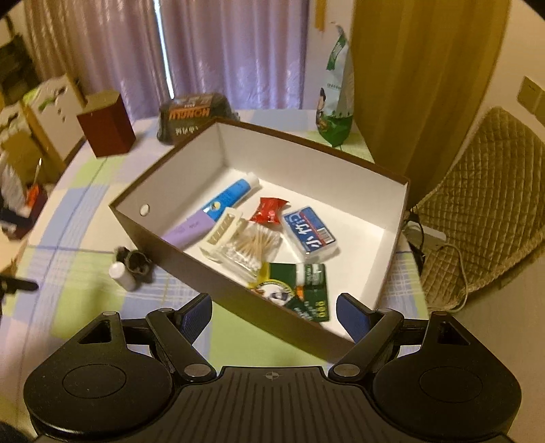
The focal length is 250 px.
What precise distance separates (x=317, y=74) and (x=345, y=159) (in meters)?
0.911

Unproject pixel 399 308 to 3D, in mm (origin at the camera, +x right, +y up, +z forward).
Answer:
(186, -104, 326)

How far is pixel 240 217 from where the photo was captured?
15.40 inches

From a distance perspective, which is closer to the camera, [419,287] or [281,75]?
[419,287]

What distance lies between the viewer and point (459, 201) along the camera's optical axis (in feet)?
2.193

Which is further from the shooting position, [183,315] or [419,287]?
[419,287]

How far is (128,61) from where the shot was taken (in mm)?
1101

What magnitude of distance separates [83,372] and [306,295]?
313mm

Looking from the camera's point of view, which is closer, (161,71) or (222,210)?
(222,210)

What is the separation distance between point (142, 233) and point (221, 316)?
0.149 meters

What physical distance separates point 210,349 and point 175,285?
11.1cm

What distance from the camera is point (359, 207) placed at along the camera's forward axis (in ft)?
1.324

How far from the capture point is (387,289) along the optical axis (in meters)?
0.345

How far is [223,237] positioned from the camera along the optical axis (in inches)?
14.59

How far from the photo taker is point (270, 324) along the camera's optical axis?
0.271 metres

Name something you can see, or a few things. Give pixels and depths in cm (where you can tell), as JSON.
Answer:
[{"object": "dark green card pack", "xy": [307, 289], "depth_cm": 34.5}, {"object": "white hair clip", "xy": [222, 228], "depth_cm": 38.5}, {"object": "quilted chair", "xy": [483, 211], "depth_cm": 55.4}, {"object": "red sachet", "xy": [268, 210], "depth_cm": 39.9}, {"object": "lilac tube", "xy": [188, 232], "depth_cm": 38.3}, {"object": "brown box", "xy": [238, 299]}]

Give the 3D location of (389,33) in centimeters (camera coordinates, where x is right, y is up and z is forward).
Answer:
(30.6, 52.2, 44.8)

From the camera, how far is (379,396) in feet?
0.149
